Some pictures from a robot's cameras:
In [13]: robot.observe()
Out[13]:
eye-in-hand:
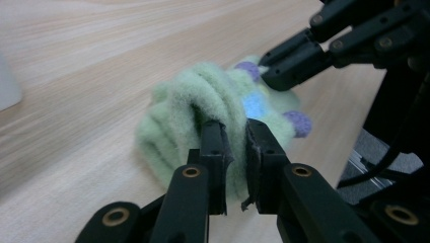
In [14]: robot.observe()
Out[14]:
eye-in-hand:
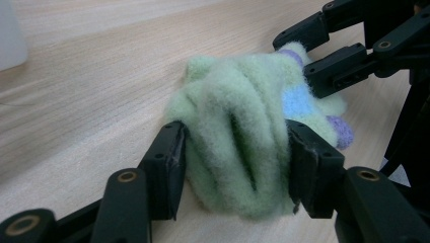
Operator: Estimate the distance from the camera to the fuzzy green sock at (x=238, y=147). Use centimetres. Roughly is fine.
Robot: 9 centimetres.
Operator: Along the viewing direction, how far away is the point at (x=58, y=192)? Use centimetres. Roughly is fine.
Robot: 8 centimetres.
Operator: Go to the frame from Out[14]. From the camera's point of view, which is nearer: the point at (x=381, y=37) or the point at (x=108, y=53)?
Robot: The point at (x=108, y=53).
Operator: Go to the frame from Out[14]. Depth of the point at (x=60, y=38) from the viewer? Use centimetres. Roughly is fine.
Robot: 11 centimetres.
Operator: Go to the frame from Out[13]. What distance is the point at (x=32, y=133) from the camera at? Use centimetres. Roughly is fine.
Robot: 12 centimetres.
